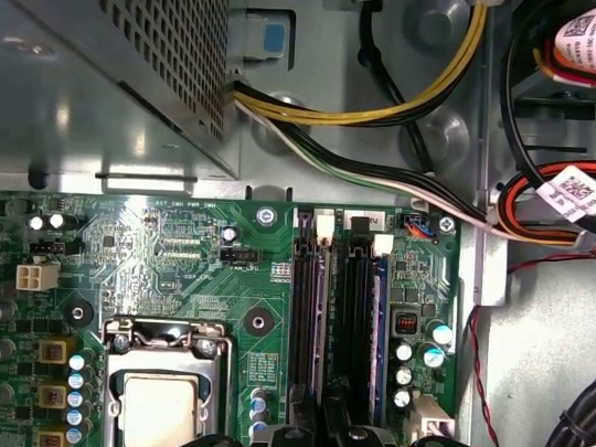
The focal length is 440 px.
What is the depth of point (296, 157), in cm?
18.6
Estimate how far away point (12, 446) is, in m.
0.180
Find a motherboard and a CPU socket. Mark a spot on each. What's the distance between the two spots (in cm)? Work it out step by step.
Motherboard: at (116, 328), depth ≈ 17.7 cm
CPU socket: at (168, 391), depth ≈ 17.3 cm
Difference in the image plane ≈ 3.3 cm
Depth difference = 17.7 - 17.3 = 0.4 cm
Straight-line distance = √(difference in the image plane² + depth difference²) = √(3.3² + 0.4²) = 3.3 cm
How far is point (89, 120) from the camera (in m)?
0.090
